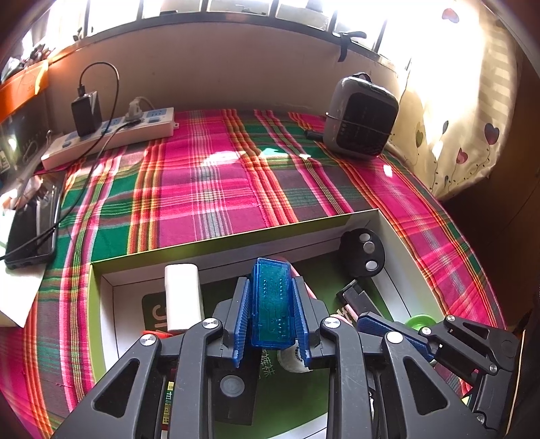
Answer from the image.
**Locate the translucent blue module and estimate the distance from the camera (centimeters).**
<272, 301>, 11.0 centimetres

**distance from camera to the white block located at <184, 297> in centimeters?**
10.2 centimetres

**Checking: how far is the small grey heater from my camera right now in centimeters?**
26.0 centimetres

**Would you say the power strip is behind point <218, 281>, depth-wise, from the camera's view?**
yes

